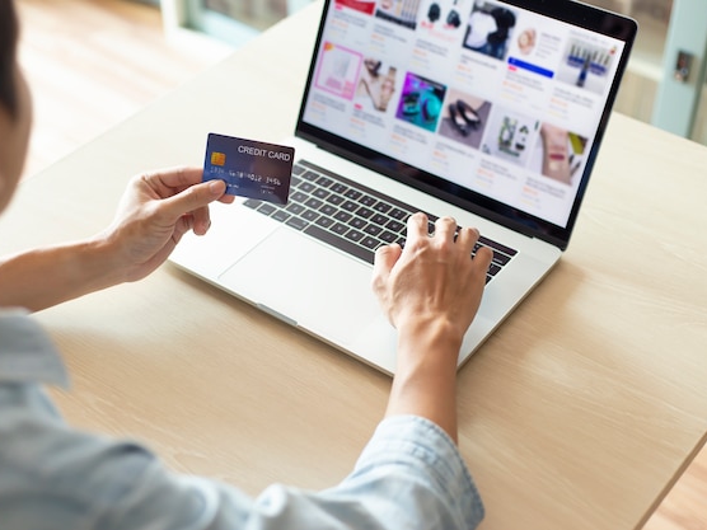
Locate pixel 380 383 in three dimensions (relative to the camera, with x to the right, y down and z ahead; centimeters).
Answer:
(3, 13, 106)

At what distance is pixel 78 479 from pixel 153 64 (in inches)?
98.3

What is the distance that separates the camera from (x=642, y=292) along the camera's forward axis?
3.85 feet

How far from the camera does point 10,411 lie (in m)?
0.67

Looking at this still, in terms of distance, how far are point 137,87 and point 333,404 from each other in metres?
2.09

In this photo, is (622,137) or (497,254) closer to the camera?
(497,254)

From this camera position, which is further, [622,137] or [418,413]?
[622,137]

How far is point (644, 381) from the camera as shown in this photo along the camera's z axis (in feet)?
3.49

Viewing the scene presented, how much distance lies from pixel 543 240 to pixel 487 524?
0.40 metres

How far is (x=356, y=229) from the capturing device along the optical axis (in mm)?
1214

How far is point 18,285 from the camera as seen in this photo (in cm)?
110

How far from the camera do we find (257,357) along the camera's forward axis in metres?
1.08

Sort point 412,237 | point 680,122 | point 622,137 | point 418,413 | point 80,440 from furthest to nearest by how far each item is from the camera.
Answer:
1. point 680,122
2. point 622,137
3. point 412,237
4. point 418,413
5. point 80,440

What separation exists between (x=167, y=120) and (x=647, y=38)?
53.2 inches

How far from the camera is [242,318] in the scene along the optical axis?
1130 mm

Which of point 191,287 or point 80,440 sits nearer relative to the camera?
point 80,440

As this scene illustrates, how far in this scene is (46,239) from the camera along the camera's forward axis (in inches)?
47.9

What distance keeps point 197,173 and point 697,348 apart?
1.97ft

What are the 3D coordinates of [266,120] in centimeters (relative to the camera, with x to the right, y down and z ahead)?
(-12, -20, 141)

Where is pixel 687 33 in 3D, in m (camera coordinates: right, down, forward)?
(0.73, -0.51, 2.18)

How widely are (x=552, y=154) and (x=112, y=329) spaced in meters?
0.54

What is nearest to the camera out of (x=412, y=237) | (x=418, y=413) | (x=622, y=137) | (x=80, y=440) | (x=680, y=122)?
(x=80, y=440)

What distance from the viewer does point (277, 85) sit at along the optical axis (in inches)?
58.0
